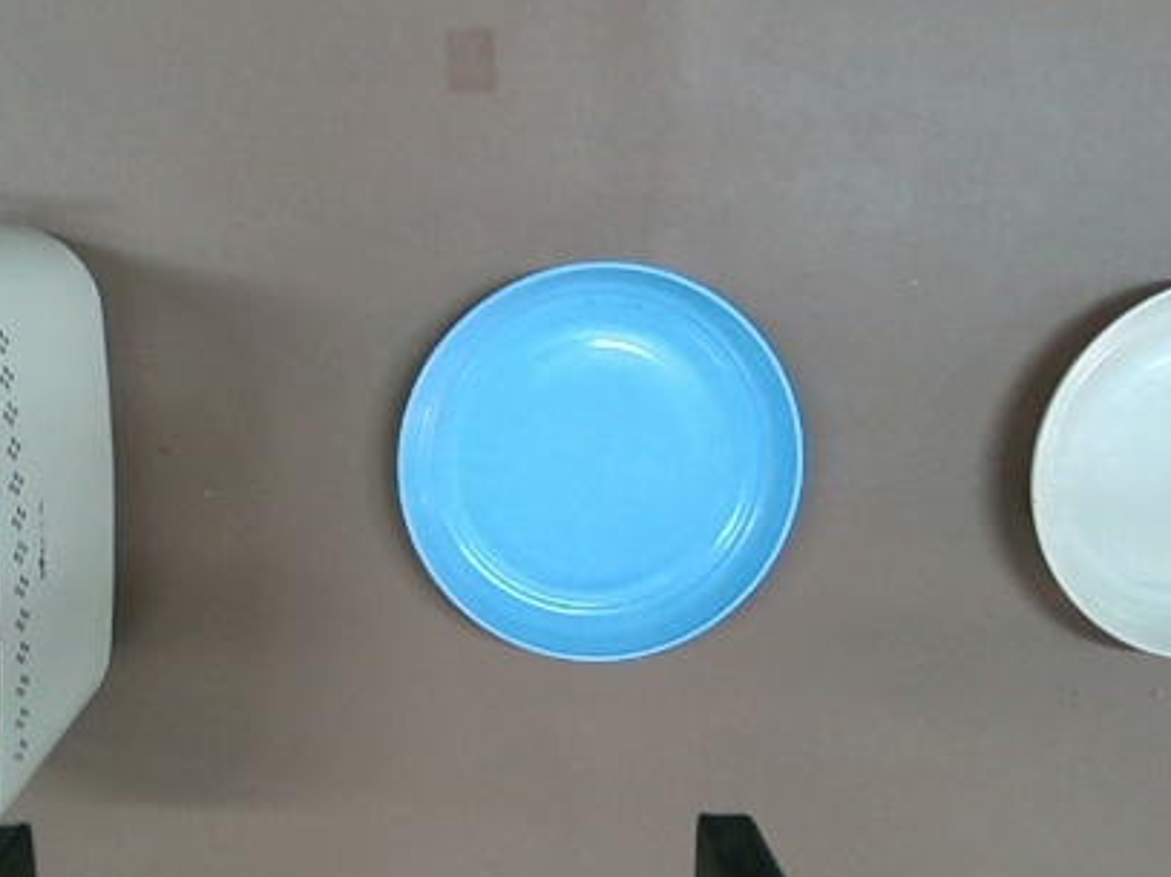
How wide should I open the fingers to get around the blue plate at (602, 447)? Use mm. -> I'd estimate 199 mm.
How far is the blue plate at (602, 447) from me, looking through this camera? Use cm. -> It's about 55.8 cm away.
